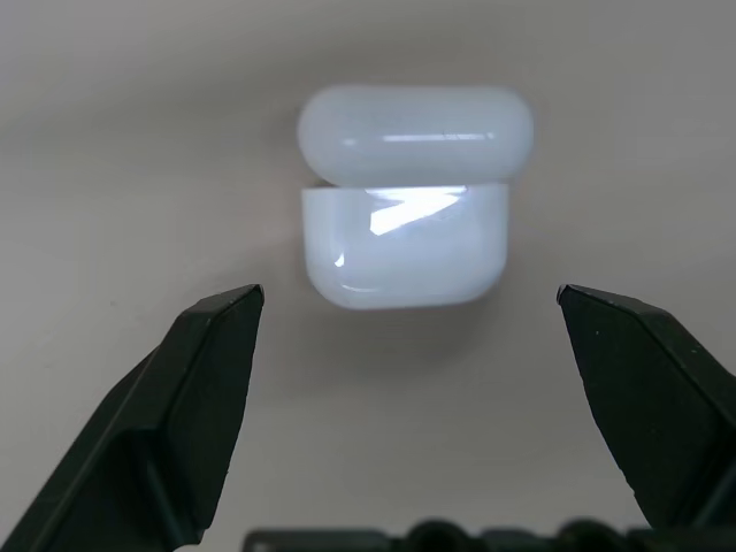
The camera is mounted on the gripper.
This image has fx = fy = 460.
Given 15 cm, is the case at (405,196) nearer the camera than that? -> yes
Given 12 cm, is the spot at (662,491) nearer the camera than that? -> yes
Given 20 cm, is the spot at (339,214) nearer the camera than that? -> yes
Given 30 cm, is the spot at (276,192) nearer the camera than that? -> yes
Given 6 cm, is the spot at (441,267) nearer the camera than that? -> no
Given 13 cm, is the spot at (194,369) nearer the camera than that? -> yes
